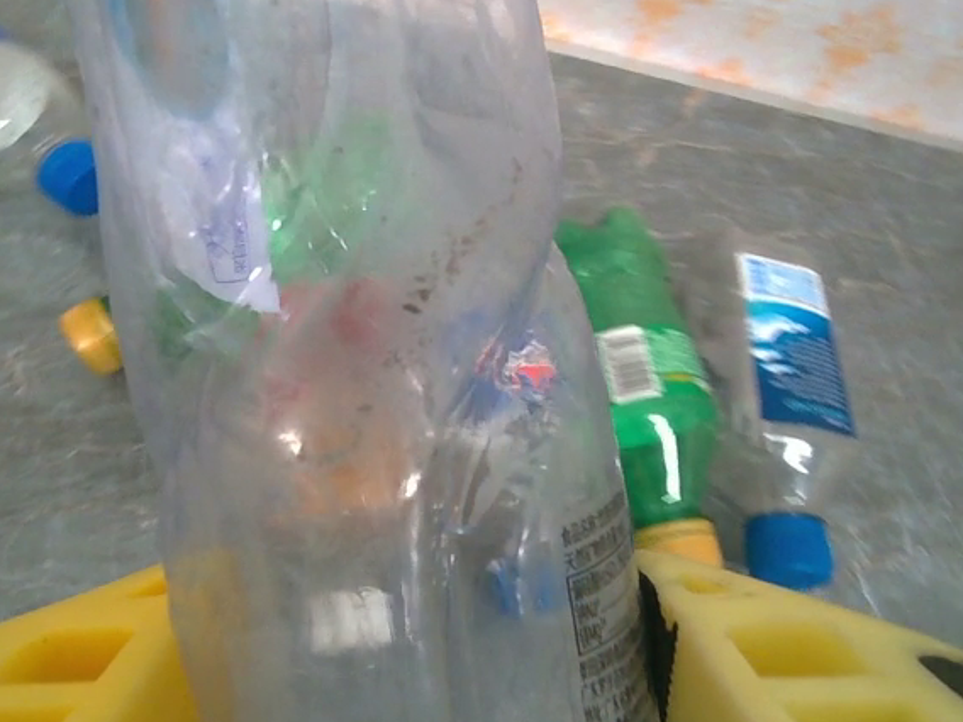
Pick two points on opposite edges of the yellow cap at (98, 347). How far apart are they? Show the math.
Real size ≈ 2.9 cm
Endpoints: (77, 305), (111, 373)
Size in the image = √((111 − 77)² + (373 − 305)²) = 76 px
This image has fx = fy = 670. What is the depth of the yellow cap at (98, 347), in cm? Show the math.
Distance from the camera = focal length × real size / size in the image = 670 × 2.9 / 76 = 25.6 cm
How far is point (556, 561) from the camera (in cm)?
6.3
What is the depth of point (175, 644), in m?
0.067
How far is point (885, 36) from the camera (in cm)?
45.8
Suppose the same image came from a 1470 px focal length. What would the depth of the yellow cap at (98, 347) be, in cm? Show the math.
Distance from the camera = focal length × real size / size in the image = 1470 × 2.9 / 76 = 56.1 cm
